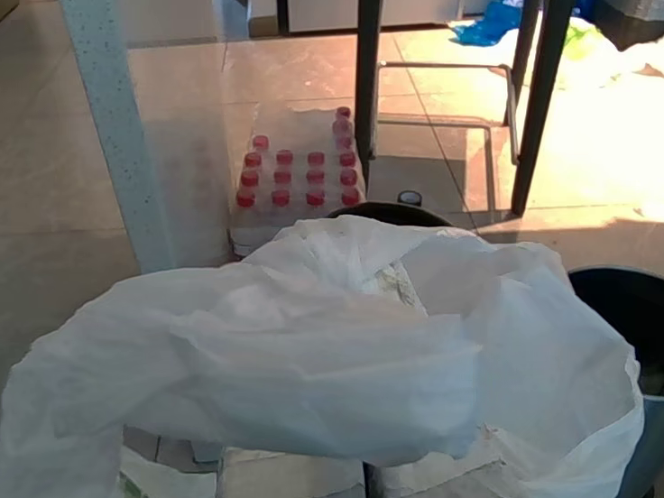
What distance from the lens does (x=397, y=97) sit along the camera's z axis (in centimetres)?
179.4

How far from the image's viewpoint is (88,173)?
145.9 cm

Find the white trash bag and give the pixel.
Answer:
(331, 353)

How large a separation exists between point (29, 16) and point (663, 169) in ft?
8.187

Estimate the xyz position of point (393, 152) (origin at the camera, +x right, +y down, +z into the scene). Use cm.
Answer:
(15.4, -25.2, 155.4)

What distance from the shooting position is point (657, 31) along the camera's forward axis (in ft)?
6.515

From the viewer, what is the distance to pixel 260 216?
39.88 inches

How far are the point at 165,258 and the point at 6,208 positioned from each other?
977 millimetres

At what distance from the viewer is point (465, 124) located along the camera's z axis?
1.664m

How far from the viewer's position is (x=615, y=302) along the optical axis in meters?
0.745

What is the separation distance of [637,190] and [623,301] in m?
0.783

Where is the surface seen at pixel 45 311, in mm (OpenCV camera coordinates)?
(-554, 120, 1074)

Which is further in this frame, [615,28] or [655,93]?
[615,28]

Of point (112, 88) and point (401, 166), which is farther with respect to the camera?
point (401, 166)

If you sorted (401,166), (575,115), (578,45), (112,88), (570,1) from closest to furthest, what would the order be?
(112,88), (570,1), (401,166), (575,115), (578,45)

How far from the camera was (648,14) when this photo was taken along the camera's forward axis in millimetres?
1961

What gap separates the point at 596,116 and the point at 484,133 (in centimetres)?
34.3

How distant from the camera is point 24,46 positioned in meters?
2.186
